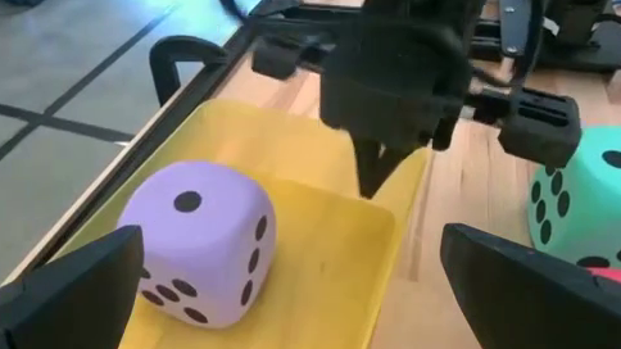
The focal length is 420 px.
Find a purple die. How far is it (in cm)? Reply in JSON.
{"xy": [194, 241], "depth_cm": 23.2}
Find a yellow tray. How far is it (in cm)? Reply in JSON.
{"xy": [353, 273], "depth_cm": 30.0}
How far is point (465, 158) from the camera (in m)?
0.374
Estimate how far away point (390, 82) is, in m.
0.168
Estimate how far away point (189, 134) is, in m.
0.420
